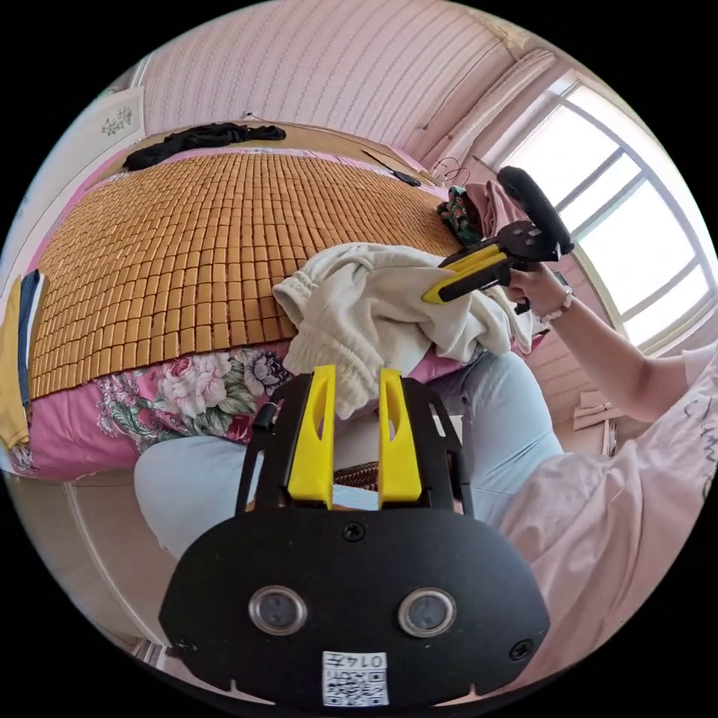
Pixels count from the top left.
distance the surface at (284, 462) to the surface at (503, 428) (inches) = 18.6
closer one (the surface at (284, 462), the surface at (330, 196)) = surface at (284, 462)
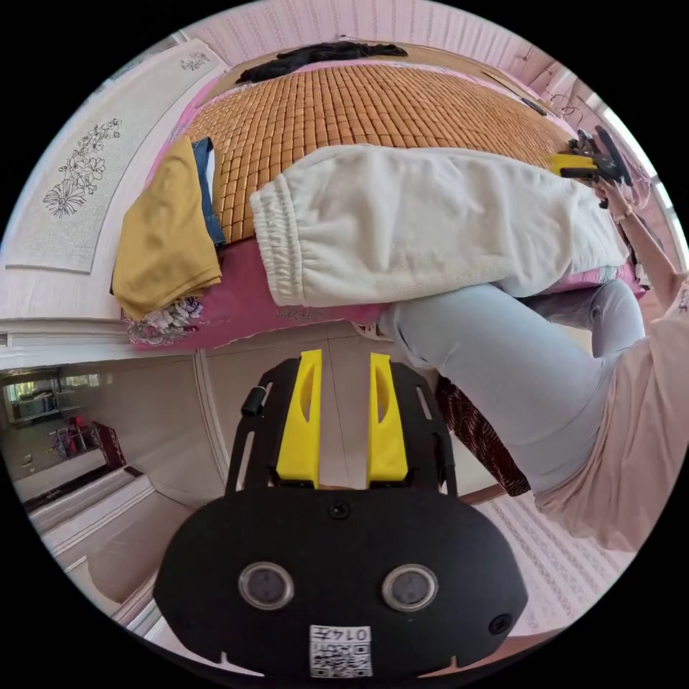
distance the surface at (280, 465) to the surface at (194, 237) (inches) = 14.7
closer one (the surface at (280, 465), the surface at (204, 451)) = surface at (280, 465)
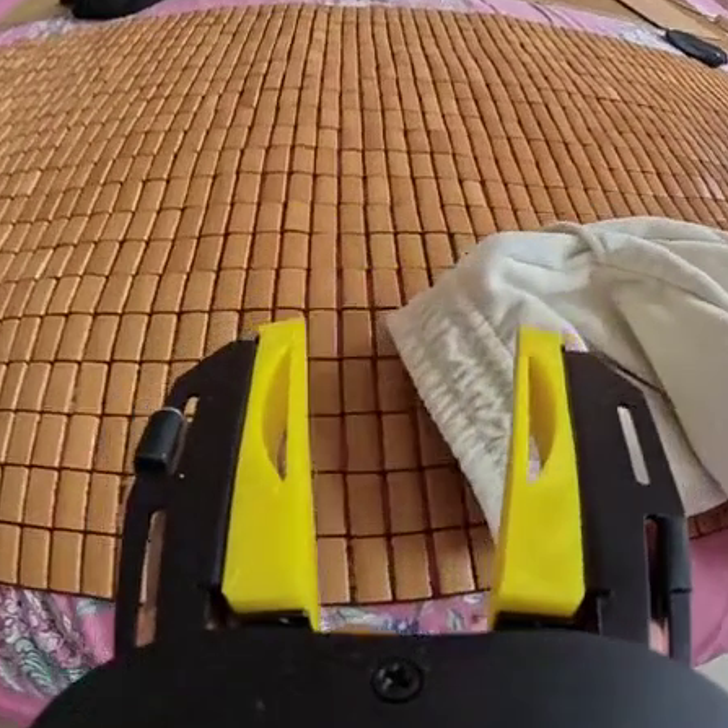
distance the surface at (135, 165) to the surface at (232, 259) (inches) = 8.2
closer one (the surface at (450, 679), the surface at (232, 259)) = surface at (450, 679)
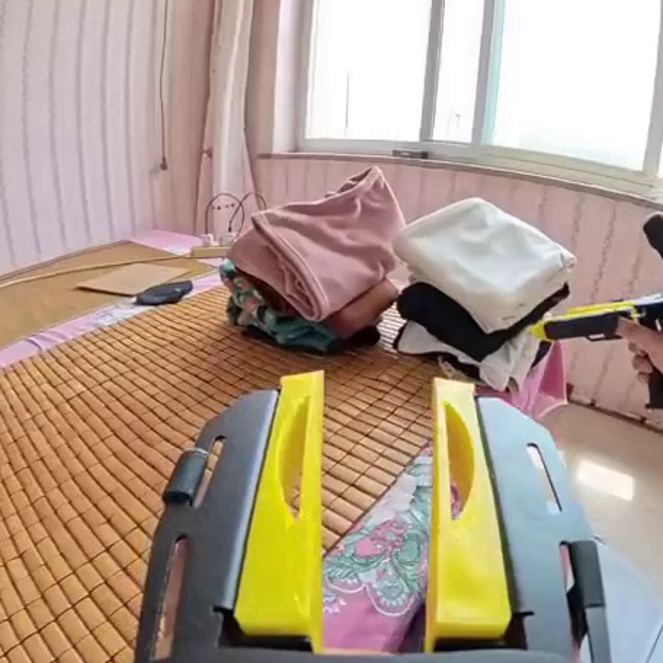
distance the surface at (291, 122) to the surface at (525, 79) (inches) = 52.6
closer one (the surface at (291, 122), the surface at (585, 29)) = surface at (585, 29)
